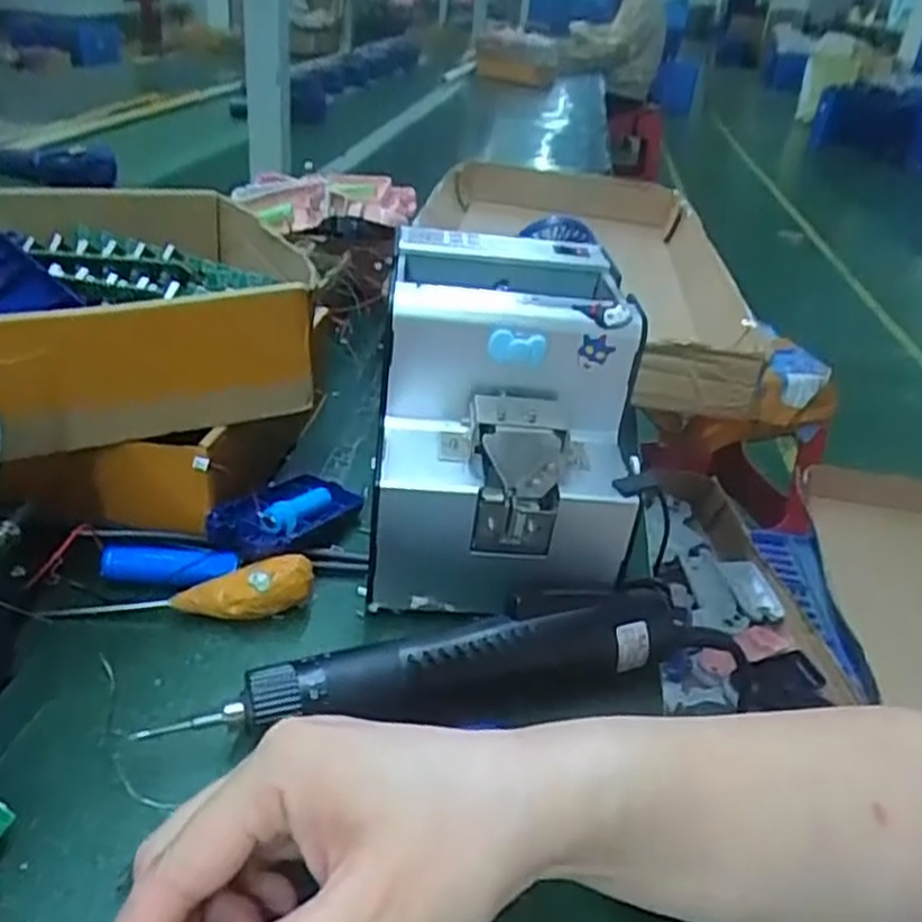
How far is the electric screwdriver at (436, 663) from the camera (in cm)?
35.0
